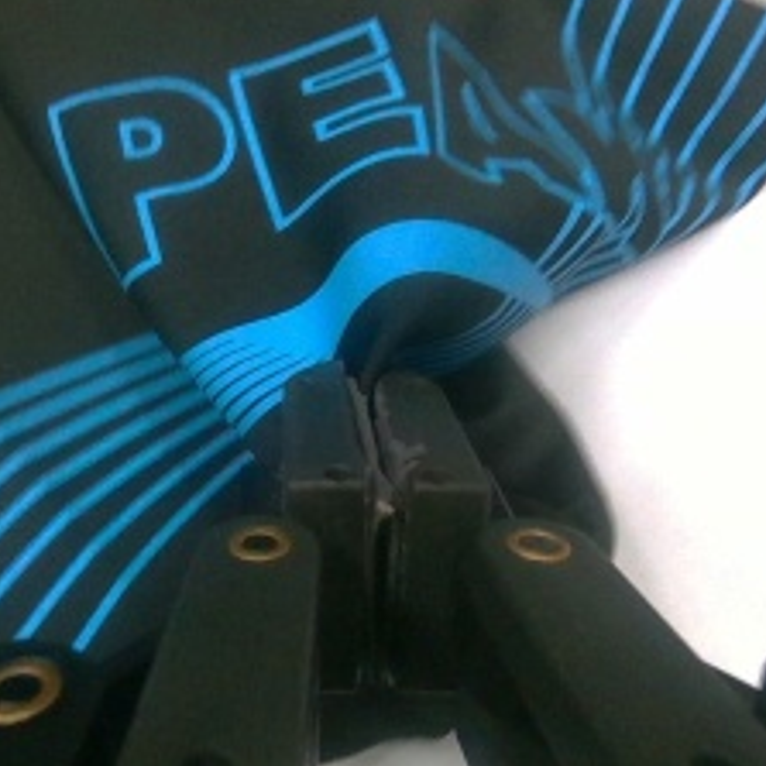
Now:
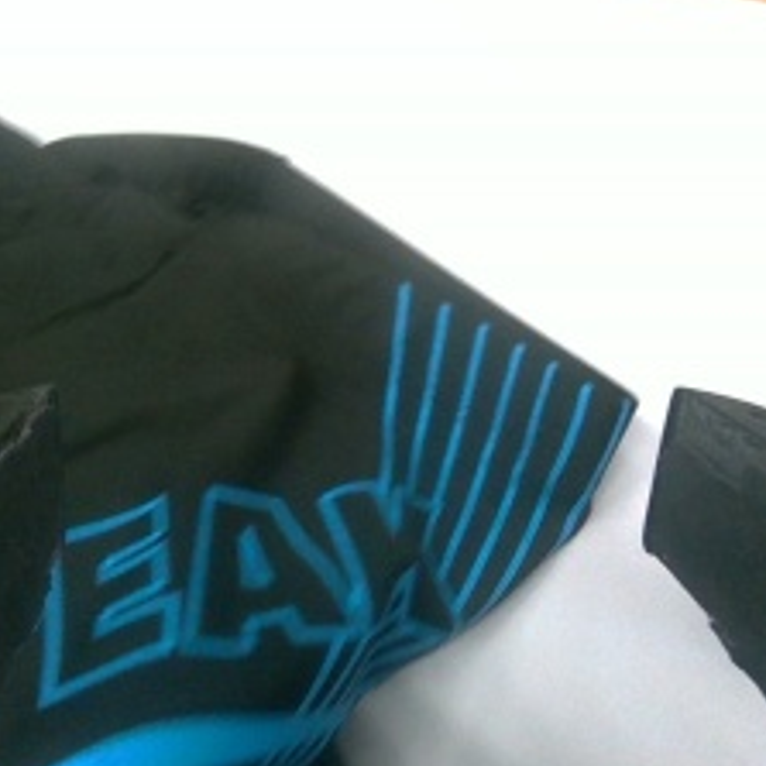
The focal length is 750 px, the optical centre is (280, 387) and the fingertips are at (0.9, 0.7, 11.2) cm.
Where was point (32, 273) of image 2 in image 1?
out of view
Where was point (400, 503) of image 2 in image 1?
[606, 120]
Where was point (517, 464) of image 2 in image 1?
[704, 119]
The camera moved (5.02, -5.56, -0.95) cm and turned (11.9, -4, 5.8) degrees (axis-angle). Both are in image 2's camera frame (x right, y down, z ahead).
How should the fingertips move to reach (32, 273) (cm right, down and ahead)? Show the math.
In image 1: out of view, so can't triangulate
Depth ~ 25.3 cm
Right of the camera = (x - centre x) * depth / focal length = (32 - 280) * 25.3 / 750 = -8.4 cm
Down from the camera = (y - centre y) * depth / focal length = (273 - 387) * 25.3 / 750 = -3.8 cm
From the fingertips = (right, down, depth) - fingertips = (-8.4, -3.8, 25.3) - (0.9, 0.7, 11.2) = (-9.3, -4.5, 14.1) cm
Would closing now pinch that exact spot? no
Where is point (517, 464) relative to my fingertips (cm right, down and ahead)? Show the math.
In image 1: (704, 119)
Lens distortion: small
Corrected for the turn = (704, 119) rotated by (-11.9, 4, -5.8) degrees = (728, 235)
Disparity in y = 235 - 464 = -229 px
Pixels from centre = 235 - 387 = -152 px
Depth = (focal length * move down - pixels from centre * move ahead) / disparity = (750 * (-5.56) - (-152) * (-0.95)) / (-229) = (-4170 - 144.4) / (-229) = -4314.4 / (-229) = 18.8 cm
Right of the camera = (x - centre x) * depth / focal length = (517 - 280) * 18.8 / 750 = 5.9 cm
Down from the camera = (y - centre y) * depth / focal length = (464 - 387) * 18.8 / 750 = 1.9 cm
From the fingertips = (right, down, depth) - fingertips = (5.9, 1.9, 18.8) - (0.9, 0.7, 11.2) = (5.0, 1.2, 7.6) cm
Would closing now pinch that exact spot? no
